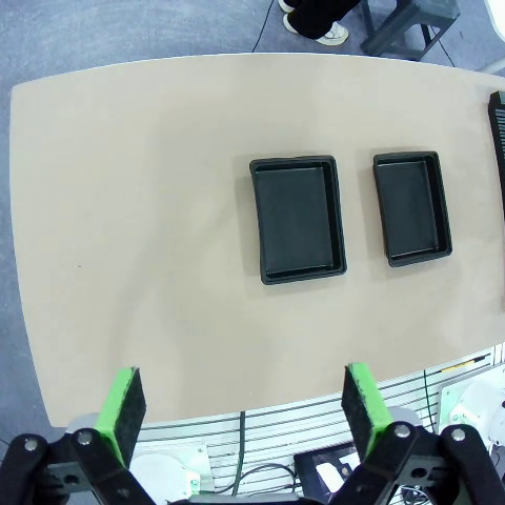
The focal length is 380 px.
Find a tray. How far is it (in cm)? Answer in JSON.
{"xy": [296, 188], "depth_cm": 59.9}
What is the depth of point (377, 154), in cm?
61.7
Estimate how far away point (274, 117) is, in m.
0.59
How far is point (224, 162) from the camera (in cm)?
58.1
